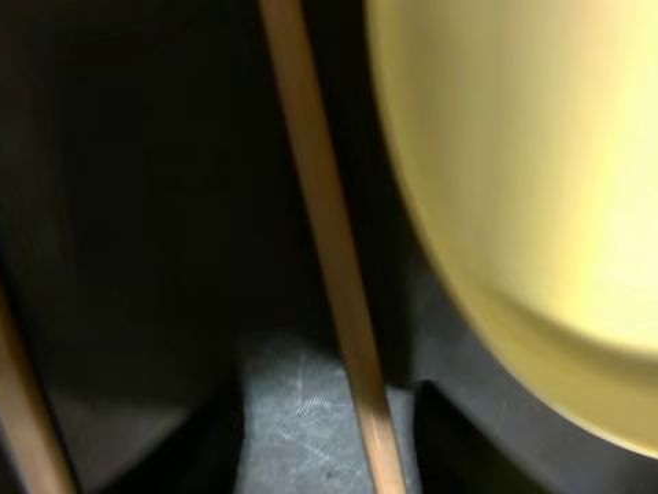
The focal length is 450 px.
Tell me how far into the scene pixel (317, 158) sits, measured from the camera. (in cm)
8.4 cm
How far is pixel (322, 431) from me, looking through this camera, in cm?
10.1 cm
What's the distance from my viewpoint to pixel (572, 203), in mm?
91 mm
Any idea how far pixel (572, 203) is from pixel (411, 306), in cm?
3.9 cm
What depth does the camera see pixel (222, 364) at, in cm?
9.4 cm
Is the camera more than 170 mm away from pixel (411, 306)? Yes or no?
no
